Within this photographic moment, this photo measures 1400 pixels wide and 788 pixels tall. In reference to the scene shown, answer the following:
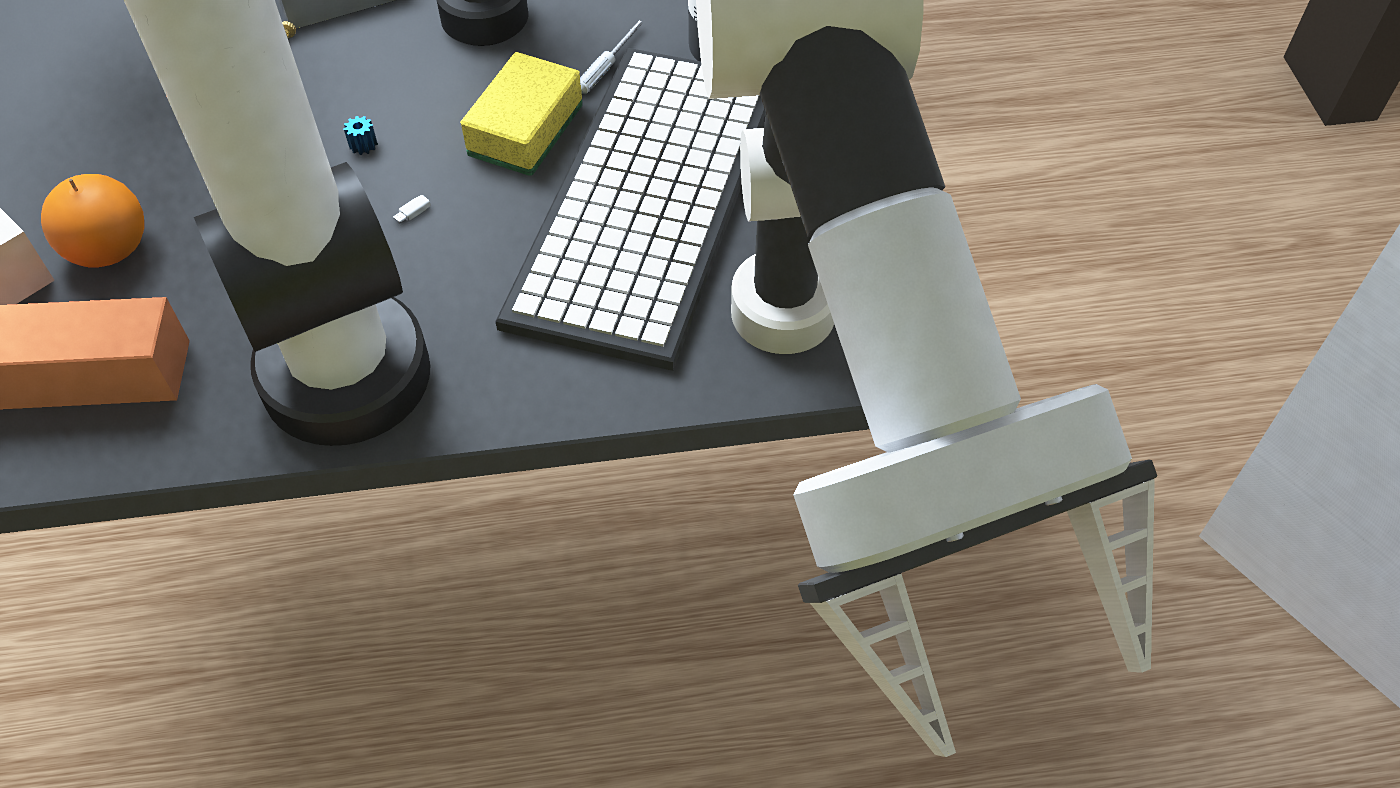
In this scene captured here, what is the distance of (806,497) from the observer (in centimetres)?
36.5

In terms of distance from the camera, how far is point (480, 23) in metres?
1.066

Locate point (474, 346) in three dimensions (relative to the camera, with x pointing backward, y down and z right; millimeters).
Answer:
(-905, -33, -158)

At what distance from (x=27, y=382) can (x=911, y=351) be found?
700 mm

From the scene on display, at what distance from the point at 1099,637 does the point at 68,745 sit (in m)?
1.215

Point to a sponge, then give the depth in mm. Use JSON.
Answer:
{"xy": [522, 113], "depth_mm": 989}

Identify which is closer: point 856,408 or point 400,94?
point 856,408

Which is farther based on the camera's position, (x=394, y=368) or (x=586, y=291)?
(x=586, y=291)

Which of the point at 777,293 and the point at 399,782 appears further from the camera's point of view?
the point at 399,782

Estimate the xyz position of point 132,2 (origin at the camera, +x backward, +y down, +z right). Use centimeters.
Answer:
(-60.4, -18.4, -26.6)

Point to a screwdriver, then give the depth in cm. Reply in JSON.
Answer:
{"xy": [603, 64], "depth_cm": 105.9}

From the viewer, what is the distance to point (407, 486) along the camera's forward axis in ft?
5.510

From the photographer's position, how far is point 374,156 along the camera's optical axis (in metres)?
1.014

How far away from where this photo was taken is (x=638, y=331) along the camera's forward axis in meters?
0.891

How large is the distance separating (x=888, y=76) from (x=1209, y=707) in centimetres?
133.2

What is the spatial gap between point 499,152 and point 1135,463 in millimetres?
693

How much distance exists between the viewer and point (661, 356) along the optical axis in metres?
0.883

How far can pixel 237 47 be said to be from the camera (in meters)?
0.626

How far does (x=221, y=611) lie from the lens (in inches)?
62.10
